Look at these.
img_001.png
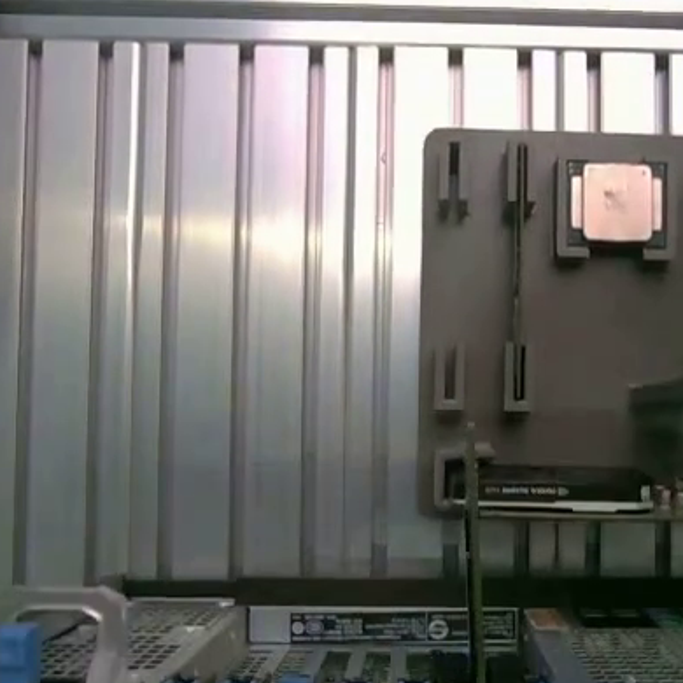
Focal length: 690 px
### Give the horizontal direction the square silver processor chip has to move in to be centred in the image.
Left

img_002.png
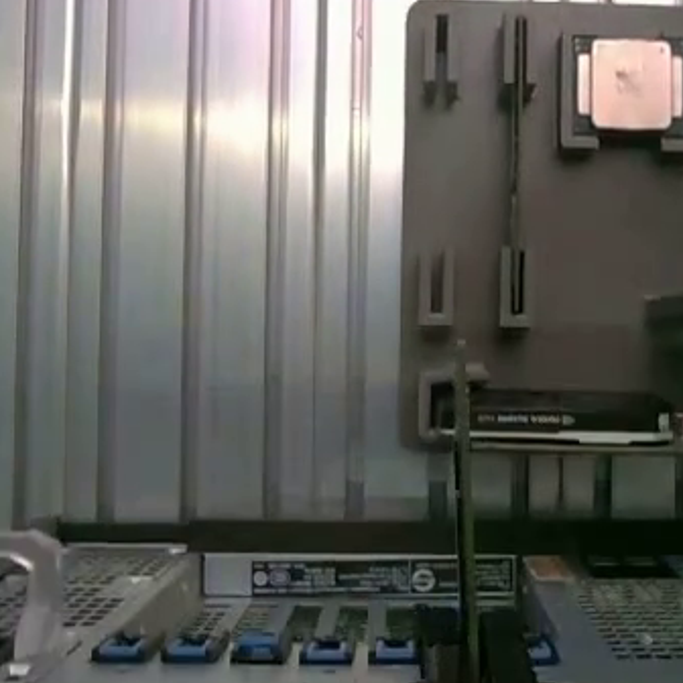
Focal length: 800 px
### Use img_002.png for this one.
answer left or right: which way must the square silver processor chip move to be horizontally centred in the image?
Left

